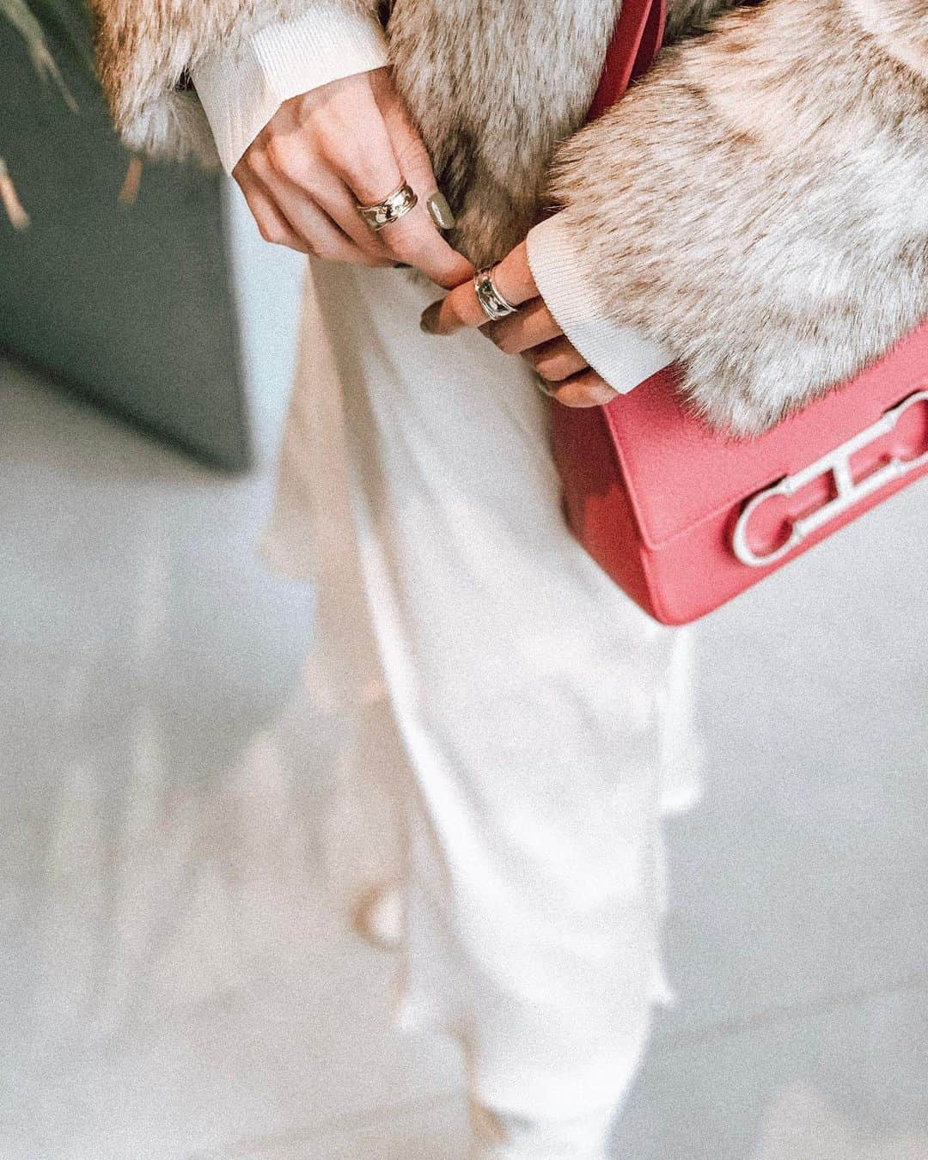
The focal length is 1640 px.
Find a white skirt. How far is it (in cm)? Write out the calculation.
Position in the image: (479, 699)
Edge pixels: (363, 269), (589, 1104)
Size in pixels = sqrt((589 - 363)**2 + (1104 - 269)**2) = 865 px
True size ~ 56.5 cm
Depth = focal length * true size / size in pixels = 1640 * 56.5 / 865 = 107.1 cm
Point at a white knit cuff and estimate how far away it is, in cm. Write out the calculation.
Position in the image: (586, 314)
Edge pixels: (530, 229), (642, 381)
Size in pixels = sqrt((642 - 530)**2 + (381 - 229)**2) = 189 px
True size ~ 9.2 cm
Depth = focal length * true size / size in pixels = 1640 * 9.2 / 189 = 79.8 cm
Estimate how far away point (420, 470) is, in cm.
99.0
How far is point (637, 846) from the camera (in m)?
1.096
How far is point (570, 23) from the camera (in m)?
0.786
